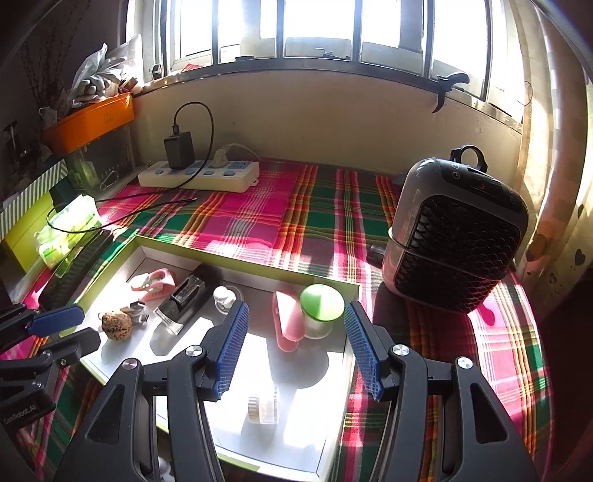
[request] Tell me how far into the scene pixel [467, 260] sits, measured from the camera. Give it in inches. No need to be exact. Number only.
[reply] 6
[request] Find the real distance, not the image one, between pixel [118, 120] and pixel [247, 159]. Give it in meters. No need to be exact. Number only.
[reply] 0.33
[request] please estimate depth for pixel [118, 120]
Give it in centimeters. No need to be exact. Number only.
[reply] 33
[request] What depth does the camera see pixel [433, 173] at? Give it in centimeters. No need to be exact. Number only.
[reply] 13
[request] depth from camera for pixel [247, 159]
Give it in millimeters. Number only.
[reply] 430
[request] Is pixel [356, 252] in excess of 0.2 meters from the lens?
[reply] Yes
